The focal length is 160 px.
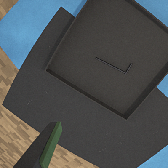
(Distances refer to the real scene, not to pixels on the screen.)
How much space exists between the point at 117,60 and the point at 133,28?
71mm

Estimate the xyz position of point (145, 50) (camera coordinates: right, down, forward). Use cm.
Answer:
(11.7, -6.5, 29.6)

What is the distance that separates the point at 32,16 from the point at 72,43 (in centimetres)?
10.1

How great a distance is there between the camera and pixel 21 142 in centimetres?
136.3

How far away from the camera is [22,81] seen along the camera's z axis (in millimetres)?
361

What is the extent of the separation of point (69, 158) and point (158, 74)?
1278 millimetres

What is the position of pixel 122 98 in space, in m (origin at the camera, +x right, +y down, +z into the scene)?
(0.082, 0.031, 0.342)

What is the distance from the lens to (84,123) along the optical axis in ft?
1.255

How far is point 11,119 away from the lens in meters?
1.269

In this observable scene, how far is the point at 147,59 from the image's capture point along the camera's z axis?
0.990ft

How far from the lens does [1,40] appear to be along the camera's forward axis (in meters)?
0.331

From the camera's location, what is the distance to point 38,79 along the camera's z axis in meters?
0.353

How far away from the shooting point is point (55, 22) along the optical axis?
0.992 ft
